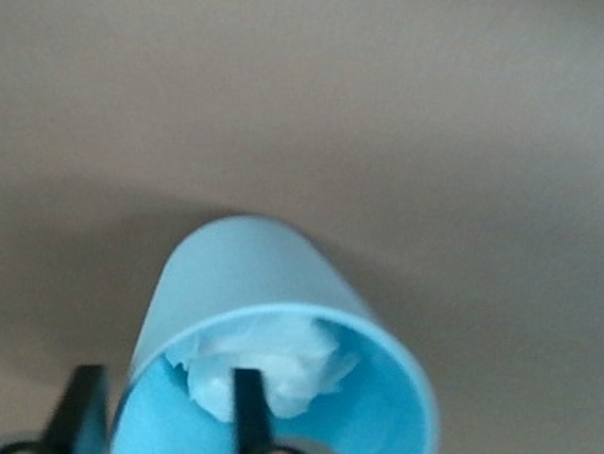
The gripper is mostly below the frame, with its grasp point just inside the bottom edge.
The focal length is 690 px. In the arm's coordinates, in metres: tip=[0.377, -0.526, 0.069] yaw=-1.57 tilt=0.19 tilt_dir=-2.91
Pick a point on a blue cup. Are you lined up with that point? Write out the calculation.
Blue cup: pixel (242, 267)
Spot straight below the gripper: (169, 354)
Error right in the picture ~ 0.021 m
Error up in the picture ~ 0.032 m
Picture right, in the arm's axes = (cos(yaw), sin(yaw)) = (cos(-1.57), sin(-1.57)) = (0.001, -1.000)
Picture up, in the arm's axes = (-sin(yaw), cos(yaw)) = (1.000, 0.001)
Move = error right * picture right + error up * picture up = 0.021 * (0.001, -1.000) + 0.032 * (1.000, 0.001) = (0.032, -0.021) m
Goal = tip + move = (0.377, -0.526) + (0.032, -0.021) = (0.409, -0.547) m
Distance to move = sqrt(0.032**2 + (-0.021)**2) = 0.038 m
Lined up (within 0.02 m)? 0.038 >= 0.02, so no
